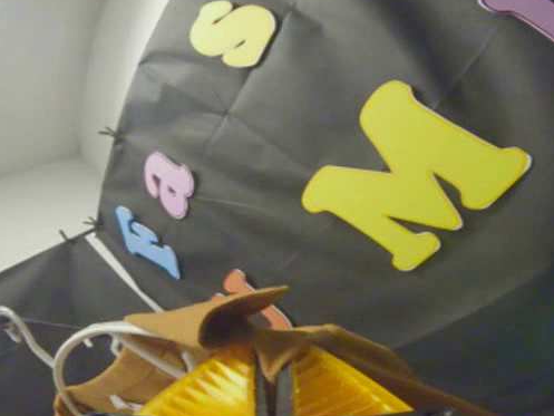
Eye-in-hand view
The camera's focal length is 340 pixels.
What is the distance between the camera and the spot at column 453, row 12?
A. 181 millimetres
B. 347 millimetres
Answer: B
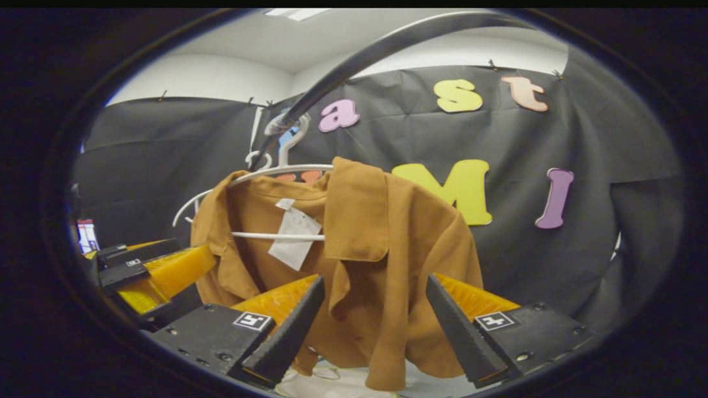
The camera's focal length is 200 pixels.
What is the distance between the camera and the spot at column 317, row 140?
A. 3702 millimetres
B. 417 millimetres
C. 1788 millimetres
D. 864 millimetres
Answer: D
